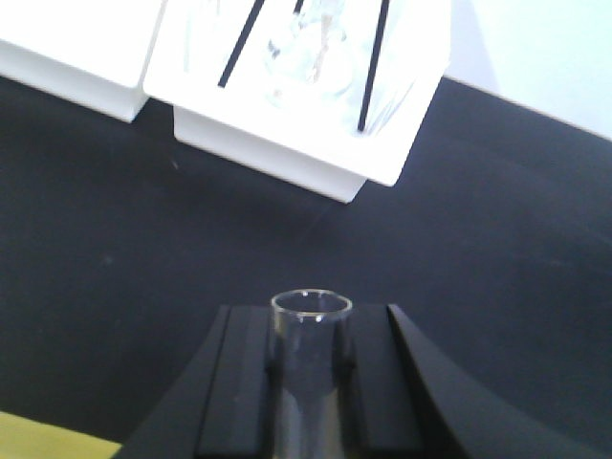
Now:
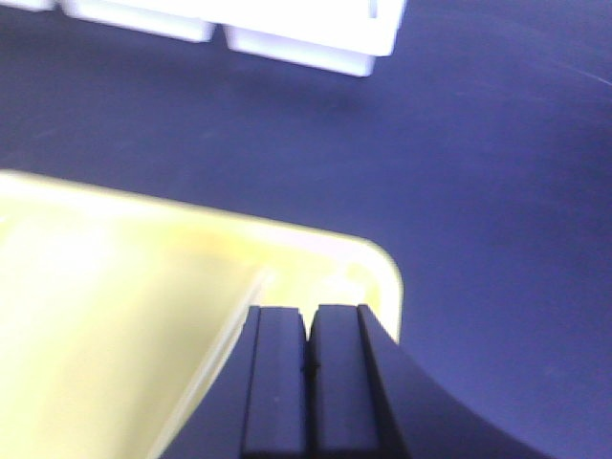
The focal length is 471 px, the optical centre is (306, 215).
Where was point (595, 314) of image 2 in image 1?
out of view
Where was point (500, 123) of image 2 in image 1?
[515, 289]
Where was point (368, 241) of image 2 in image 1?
out of view
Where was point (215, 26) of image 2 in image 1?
[156, 104]
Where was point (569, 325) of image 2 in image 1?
out of view
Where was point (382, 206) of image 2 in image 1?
hidden
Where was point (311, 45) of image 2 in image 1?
[289, 154]
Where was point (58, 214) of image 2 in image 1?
out of view
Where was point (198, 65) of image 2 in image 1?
[122, 152]
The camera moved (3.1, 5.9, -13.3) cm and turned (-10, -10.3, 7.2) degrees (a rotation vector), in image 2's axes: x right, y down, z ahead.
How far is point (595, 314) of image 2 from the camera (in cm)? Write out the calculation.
Match in image 1: out of view, so can't triangulate
Depth by eye: about 36.3 cm
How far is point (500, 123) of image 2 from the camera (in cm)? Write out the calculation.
Match in image 1: (515, 289)
Lens distortion: small
With the camera's turn undone = (515, 289) rotated by (10, 10.3, -7.2) degrees = (628, 175)
Shift in x = 628 - 500 = 128 px
Pixels from centre = 628 - 306 = 322 px
Depth = (focal length * move right - pixels from centre * move ahead) / shift = (471 * 3.1 - 322 * (-13.3)) / 128 = (1460.1 - (-4282.6)) / 128 = 5742.7 / 128 = 44.9 cm
